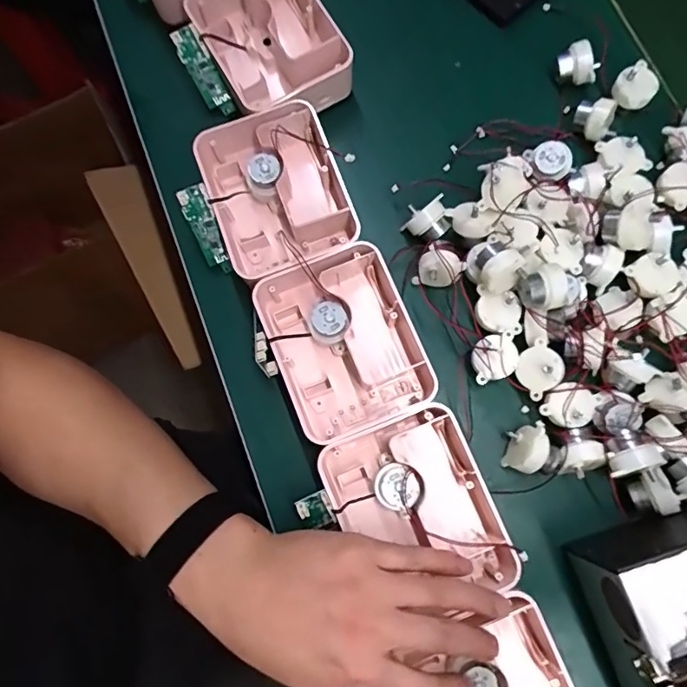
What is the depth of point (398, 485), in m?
0.338
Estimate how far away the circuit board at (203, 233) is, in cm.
40.2
